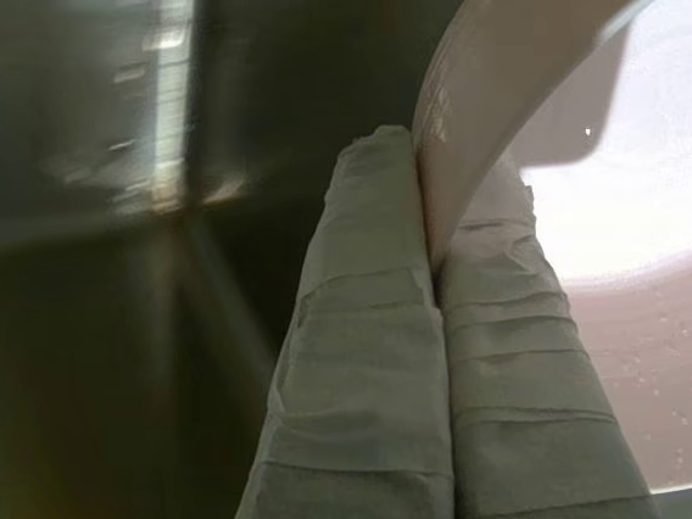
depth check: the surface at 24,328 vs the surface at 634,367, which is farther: surface at 24,328
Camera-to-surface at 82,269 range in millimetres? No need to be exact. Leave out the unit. 380
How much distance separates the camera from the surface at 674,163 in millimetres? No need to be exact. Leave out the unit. 185
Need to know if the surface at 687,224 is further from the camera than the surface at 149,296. No.
